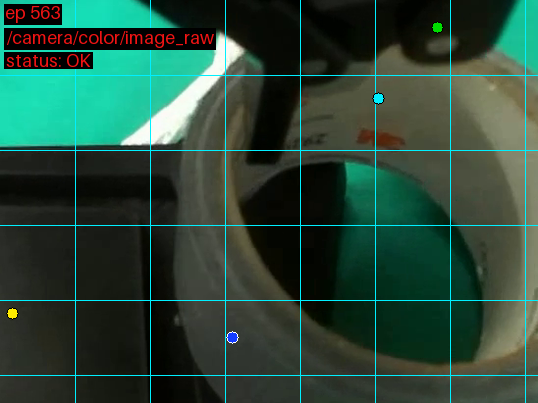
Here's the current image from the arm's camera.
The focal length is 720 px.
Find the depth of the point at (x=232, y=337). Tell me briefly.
About 5.3 inches.
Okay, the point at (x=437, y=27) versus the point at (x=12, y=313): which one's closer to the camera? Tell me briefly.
The point at (x=437, y=27), by the look of it.
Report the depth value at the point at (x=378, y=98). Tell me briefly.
Approximately 7.7 inches.
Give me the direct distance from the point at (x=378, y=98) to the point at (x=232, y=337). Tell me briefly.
approx 3.4 inches
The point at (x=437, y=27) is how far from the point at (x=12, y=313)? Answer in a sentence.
It's about 5.8 inches.
